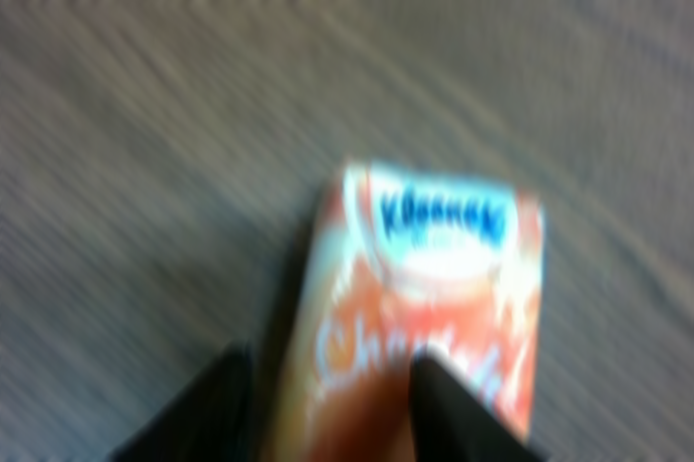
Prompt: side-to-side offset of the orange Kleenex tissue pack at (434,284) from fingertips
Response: right by 20 millimetres

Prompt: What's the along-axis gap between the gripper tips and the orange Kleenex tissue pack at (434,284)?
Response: 9 millimetres

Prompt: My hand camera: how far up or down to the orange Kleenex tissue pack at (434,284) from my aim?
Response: up by 16 millimetres

